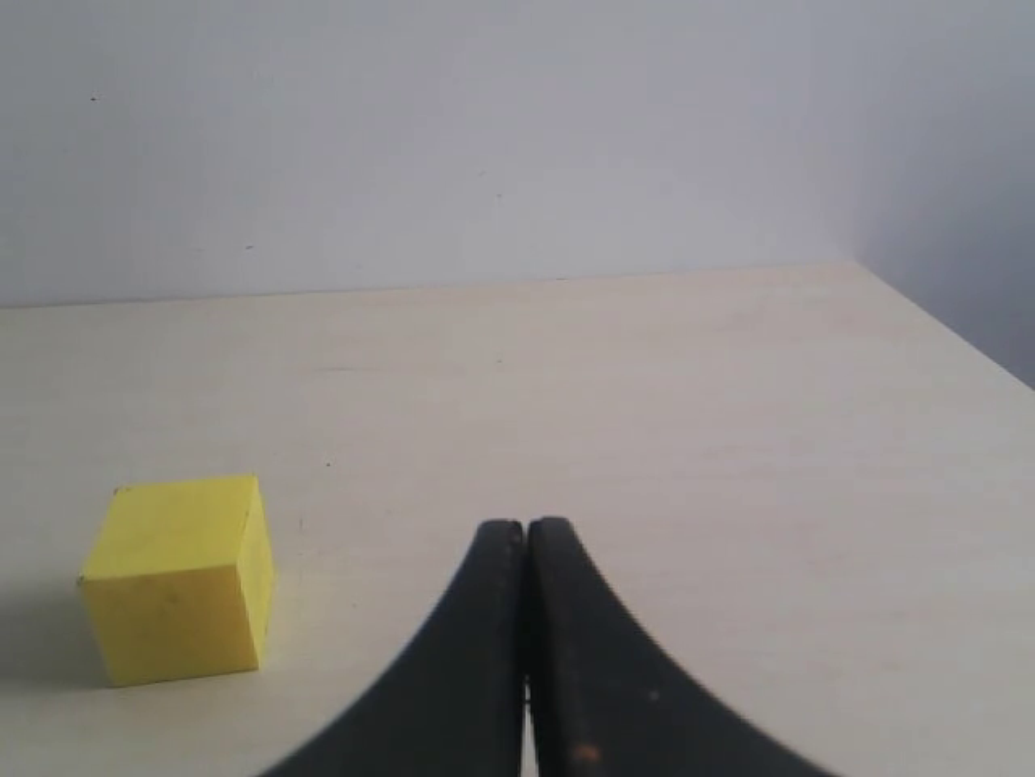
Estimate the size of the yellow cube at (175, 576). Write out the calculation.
Physical size: about 7.8 cm
Edges: (166, 483), (186, 677)
Apparent size = sqrt((186 - 166)^2 + (677 - 483)^2) = 195 px
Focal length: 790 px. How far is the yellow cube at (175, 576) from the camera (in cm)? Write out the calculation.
Distance = focal length * physical size / apparent size = 790 * 7.8 / 195 = 31.6 cm
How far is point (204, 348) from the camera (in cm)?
57.8
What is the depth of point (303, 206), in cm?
63.2
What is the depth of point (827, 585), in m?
0.36
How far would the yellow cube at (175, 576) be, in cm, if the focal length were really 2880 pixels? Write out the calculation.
Distance = focal length * physical size / apparent size = 2880 * 7.8 / 195 = 115.2 cm
